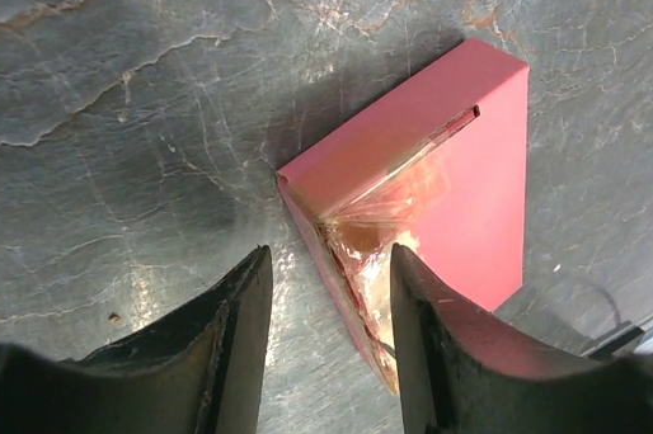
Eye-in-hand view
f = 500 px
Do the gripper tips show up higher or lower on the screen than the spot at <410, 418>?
higher
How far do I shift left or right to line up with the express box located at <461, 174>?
right by 4.2 centimetres
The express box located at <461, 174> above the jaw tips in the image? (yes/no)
yes
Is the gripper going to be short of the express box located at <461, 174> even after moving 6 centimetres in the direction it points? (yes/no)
no
